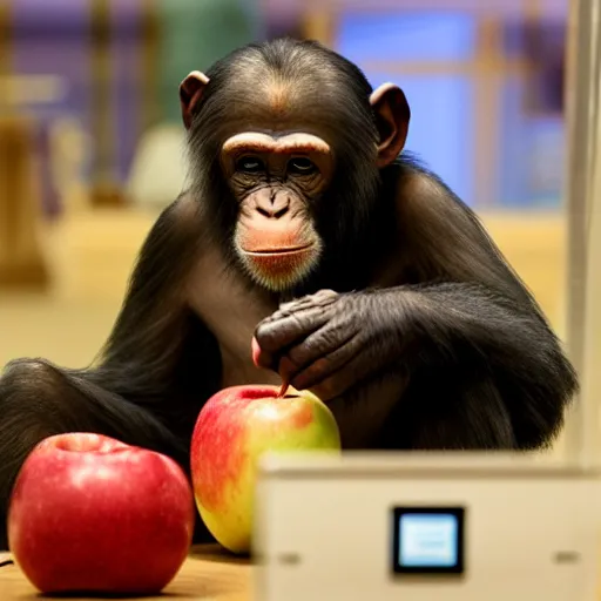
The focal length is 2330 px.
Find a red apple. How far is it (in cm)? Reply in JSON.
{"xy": [100, 517], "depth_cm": 107.2}
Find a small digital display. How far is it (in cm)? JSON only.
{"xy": [427, 540], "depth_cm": 96.2}
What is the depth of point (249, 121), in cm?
120.4
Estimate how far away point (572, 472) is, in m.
0.96
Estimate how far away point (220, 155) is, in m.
1.23
